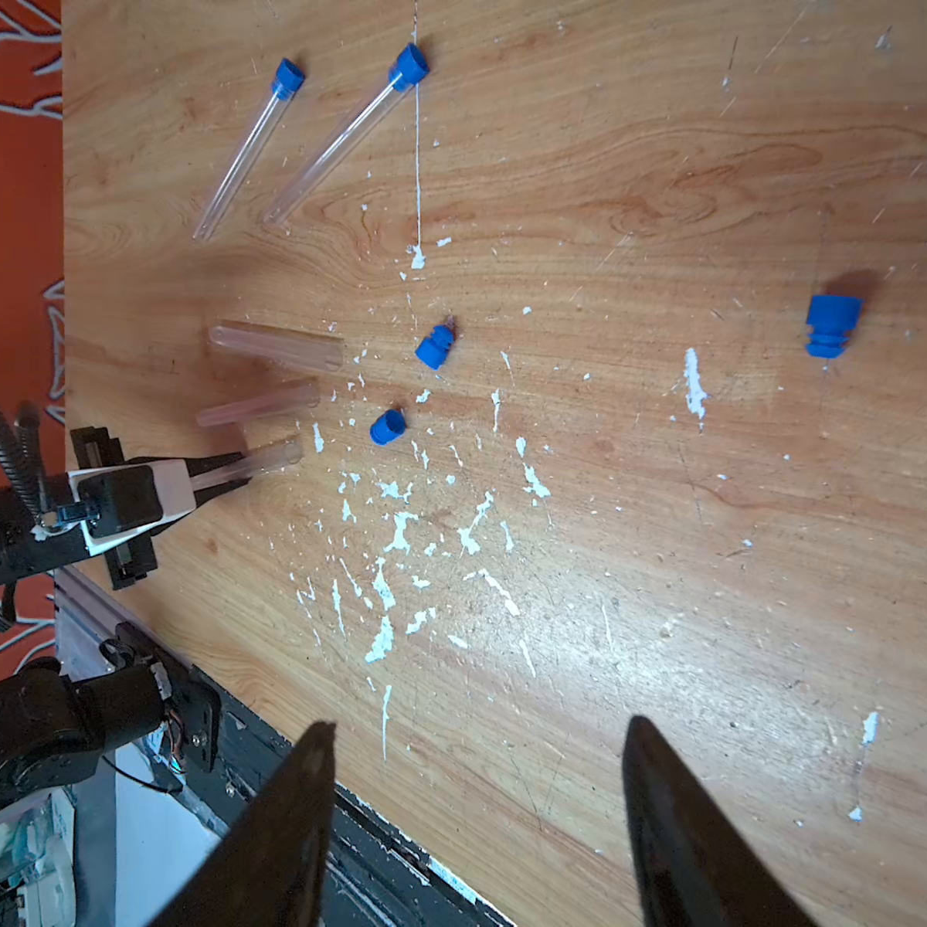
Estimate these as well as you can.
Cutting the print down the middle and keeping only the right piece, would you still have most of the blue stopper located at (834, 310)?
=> Yes
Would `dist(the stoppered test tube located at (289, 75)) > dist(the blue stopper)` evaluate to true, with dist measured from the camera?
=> Yes
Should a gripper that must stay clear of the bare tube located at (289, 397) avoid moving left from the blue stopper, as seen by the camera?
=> Yes
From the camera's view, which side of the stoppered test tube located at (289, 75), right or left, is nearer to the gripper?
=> Right
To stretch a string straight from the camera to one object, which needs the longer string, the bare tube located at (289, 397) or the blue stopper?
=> The bare tube
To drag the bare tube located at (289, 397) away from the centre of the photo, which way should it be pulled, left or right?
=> Left
